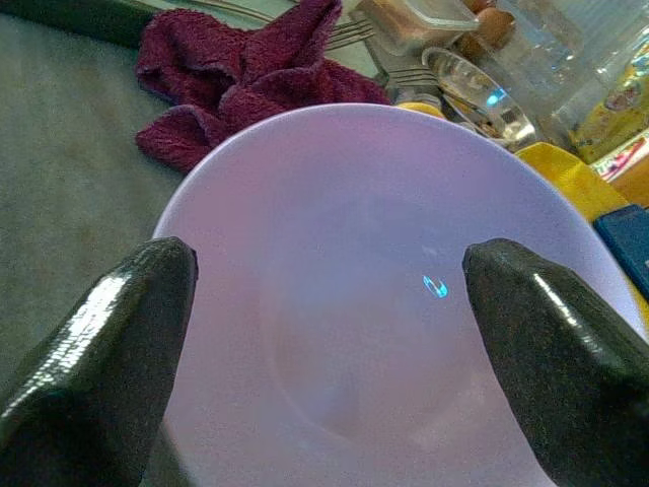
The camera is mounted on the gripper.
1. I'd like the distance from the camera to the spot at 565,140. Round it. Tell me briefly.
45 cm, roughly.
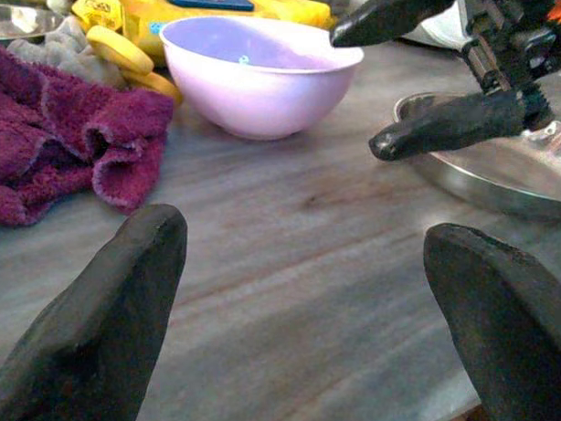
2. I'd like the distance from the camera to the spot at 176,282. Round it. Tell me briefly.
9 cm, roughly.
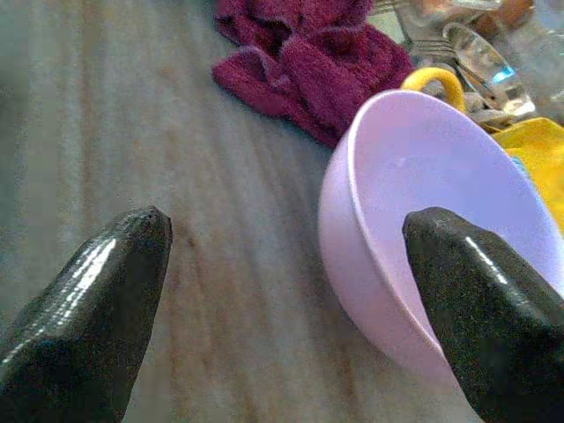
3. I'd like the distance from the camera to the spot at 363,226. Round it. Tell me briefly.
11 cm, roughly.
